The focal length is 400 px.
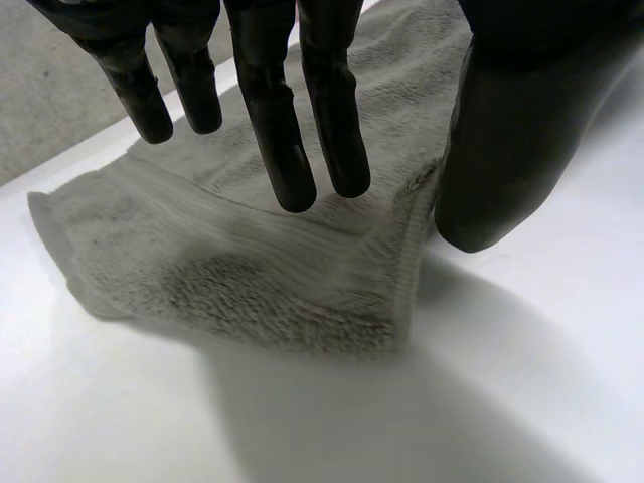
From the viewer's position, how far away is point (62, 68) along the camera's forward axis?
1.901 feet

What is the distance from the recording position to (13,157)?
0.587m

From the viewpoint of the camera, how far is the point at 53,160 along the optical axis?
595 millimetres

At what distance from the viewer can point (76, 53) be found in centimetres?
58.2

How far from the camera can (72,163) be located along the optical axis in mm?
543

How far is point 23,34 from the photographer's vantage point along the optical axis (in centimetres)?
54.4

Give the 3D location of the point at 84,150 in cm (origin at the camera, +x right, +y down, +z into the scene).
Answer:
(-35.4, -14.0, 58.1)

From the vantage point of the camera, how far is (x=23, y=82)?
562 mm

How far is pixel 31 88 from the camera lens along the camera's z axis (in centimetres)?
56.9

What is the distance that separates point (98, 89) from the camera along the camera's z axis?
0.611 m
